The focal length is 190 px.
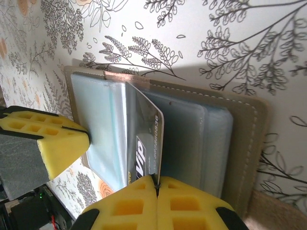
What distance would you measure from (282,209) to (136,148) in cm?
7.9

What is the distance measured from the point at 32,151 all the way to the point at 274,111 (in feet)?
0.477

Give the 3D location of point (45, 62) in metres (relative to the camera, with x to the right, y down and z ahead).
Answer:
(-0.129, -0.061, 0.218)

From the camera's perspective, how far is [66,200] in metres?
0.317

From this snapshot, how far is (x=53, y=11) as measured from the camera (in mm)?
170

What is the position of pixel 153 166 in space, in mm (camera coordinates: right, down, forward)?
(-1, 26, 95)

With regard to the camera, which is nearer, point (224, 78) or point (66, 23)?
point (224, 78)

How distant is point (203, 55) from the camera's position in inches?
3.21

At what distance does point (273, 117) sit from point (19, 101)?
447 mm

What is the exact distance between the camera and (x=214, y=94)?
8.1cm

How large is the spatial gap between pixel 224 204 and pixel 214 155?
21mm

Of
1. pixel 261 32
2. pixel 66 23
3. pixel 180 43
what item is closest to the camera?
pixel 261 32

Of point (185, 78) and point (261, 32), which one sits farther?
point (185, 78)

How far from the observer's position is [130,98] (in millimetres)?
117

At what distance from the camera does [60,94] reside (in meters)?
0.210

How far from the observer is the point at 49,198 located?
37.3 centimetres

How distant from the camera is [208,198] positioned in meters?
0.068
